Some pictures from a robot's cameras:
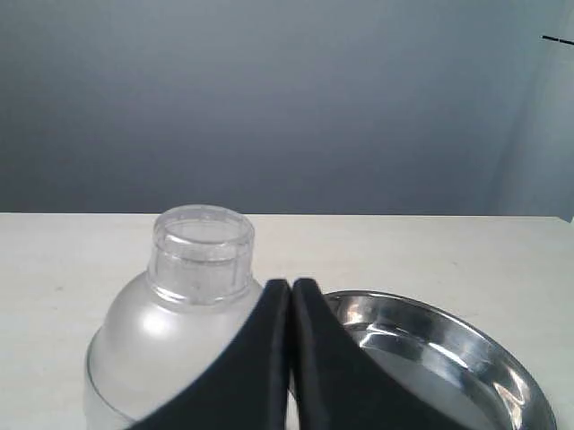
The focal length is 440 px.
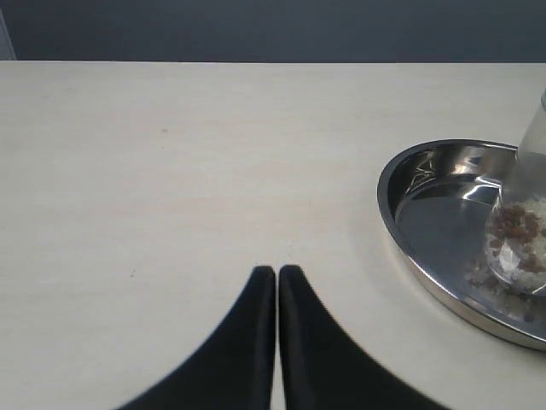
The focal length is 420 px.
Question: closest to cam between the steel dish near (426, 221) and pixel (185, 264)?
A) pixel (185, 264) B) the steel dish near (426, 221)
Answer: A

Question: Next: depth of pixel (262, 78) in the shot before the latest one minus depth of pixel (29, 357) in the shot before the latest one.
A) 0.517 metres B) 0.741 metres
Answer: A

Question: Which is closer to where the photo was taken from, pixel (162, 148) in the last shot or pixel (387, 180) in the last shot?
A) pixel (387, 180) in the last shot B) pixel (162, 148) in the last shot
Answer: A

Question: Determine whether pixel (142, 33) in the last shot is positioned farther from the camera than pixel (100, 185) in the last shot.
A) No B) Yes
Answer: B

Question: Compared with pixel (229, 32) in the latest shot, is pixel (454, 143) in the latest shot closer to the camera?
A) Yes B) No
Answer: A

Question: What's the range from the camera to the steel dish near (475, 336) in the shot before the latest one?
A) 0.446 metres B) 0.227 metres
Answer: A

